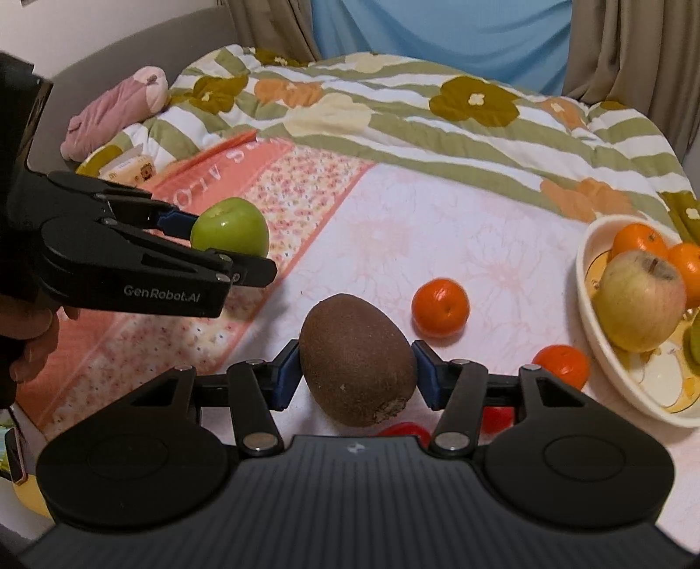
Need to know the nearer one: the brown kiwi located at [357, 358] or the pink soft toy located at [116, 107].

The brown kiwi is closer.

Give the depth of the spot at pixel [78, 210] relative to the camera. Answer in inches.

I'd estimate 4.6 in.

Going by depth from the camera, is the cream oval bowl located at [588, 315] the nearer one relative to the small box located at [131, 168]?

Yes

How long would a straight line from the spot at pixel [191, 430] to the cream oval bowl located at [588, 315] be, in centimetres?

Roughly 21.4 cm in a straight line.

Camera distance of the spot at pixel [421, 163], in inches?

I'd say 25.9 in.

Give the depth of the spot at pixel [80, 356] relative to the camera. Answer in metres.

About 0.199 m.

